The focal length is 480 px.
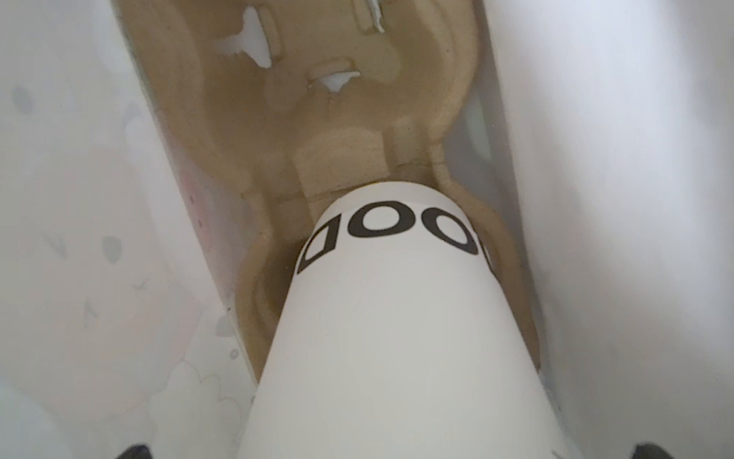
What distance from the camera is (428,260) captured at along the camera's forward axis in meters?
0.12

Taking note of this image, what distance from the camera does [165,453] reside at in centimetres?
14.6

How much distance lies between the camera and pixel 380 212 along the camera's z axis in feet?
0.45

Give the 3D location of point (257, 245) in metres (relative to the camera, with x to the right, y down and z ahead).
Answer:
(-0.040, 0.005, 0.179)

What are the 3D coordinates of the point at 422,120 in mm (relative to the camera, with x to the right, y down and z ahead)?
(19, -35, 161)

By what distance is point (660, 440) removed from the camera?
139 mm

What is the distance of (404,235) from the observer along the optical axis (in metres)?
0.12

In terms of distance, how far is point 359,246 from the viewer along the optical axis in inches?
4.92

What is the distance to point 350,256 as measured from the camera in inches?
4.81

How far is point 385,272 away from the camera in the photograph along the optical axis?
11.2cm

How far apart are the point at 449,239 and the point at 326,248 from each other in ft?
0.11

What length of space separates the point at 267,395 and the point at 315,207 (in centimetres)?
8.8

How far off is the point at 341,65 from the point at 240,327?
0.10 meters

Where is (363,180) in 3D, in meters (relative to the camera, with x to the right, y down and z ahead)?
(-0.001, -0.017, 0.170)

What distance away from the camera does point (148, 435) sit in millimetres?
141
